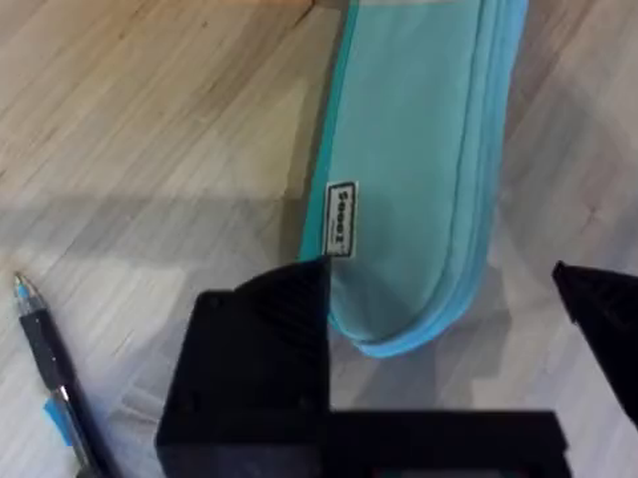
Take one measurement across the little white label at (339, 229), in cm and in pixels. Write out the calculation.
Real size ≈ 3.5 cm
Edge pixels: (338, 257), (342, 182)
Apparent size = sqrt((342 - 338)^2 + (257 - 182)^2) = 75 px
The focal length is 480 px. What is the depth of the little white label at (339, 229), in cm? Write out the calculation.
Distance = focal length * real size / apparent size = 480 * 3.5 / 75 = 22.4 cm
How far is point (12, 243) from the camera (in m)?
0.211
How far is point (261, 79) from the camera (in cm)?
25.0
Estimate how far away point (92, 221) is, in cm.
22.1
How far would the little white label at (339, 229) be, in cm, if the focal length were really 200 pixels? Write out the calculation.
Distance = focal length * real size / apparent size = 200 * 3.5 / 75 = 9.3 cm
